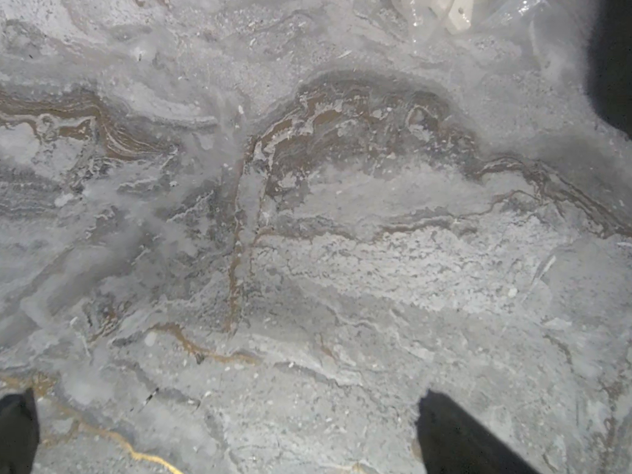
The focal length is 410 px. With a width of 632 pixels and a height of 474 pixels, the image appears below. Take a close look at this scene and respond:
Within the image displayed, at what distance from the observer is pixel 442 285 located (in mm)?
208

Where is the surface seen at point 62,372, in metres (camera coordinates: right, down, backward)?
(-0.096, 0.049, -0.145)

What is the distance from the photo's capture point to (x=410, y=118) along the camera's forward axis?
21.1 cm

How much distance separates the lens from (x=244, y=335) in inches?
6.79

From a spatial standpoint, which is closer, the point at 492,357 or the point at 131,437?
the point at 131,437

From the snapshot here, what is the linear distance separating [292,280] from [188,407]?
64 millimetres

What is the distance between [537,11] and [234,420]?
25.3 centimetres

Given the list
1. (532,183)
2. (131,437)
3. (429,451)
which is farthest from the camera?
(532,183)

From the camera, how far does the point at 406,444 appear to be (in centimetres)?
19.5

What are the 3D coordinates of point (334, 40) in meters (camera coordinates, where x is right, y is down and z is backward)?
(0.008, -0.092, -0.201)

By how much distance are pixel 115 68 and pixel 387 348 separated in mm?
166

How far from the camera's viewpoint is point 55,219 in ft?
0.484

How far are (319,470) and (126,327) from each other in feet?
0.309

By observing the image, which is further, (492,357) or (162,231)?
(492,357)

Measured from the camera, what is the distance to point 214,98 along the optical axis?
0.176 metres

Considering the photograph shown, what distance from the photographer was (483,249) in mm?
218

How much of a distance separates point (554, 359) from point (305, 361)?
0.120 meters

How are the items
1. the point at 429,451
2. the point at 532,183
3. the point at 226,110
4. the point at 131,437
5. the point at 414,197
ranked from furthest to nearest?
the point at 532,183 > the point at 414,197 > the point at 226,110 > the point at 131,437 > the point at 429,451

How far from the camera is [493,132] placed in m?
0.228

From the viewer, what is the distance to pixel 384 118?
0.676 feet

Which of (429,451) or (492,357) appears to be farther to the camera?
(492,357)

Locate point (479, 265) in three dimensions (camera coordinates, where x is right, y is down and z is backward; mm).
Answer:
(73, 11, -216)

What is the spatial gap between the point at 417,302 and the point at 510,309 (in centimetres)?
4.7
